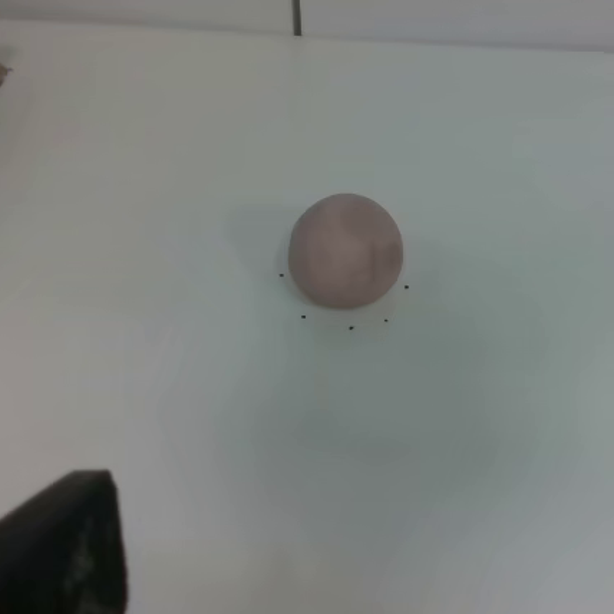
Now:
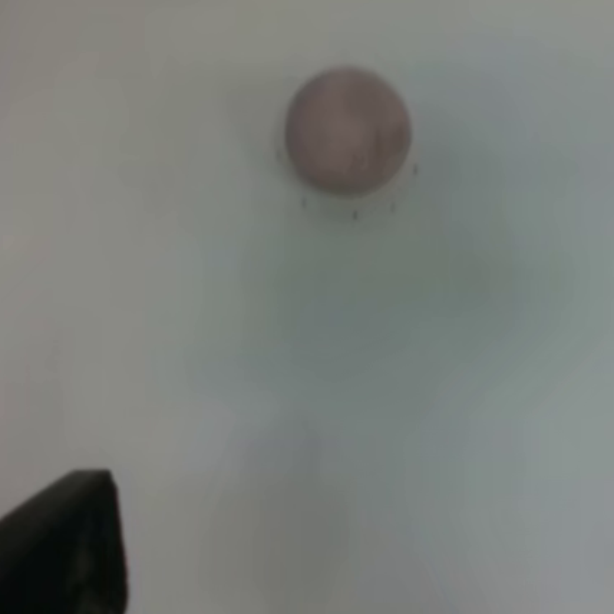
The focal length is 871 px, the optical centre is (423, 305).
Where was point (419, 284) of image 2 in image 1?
[409, 392]
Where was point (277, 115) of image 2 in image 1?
[280, 238]
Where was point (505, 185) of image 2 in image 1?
[491, 304]
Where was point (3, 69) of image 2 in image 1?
[29, 194]
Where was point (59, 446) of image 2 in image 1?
hidden
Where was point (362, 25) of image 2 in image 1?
[361, 162]
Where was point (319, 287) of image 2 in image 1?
[313, 393]
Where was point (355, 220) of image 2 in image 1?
[349, 332]
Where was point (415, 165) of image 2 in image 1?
[407, 285]
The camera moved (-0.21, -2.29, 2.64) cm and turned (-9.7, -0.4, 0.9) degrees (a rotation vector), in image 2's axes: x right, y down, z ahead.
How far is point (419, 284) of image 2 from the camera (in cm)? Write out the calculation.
In image 1: (409, 392)
Lens distortion: small
With the camera's turn undone = (409, 392) rotated by (9.7, 0.4, -0.9) degrees = (415, 244)
Disparity in y = 244 - 284 = -40 px
Pixels from centre = 244 - 305 = -61 px
Depth = (focal length × move down - pixels from centre × move ahead) / disparity = (871 × (-2.29) - (-61) × 2.64) / (-40) = (-1994.59 - (-161.04)) / (-40) = -1833.55 / (-40) = 45.8 cm
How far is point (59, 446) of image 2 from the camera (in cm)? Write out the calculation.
In image 1: hidden, so can't triangulate
Estimated depth ≈ 39.9 cm
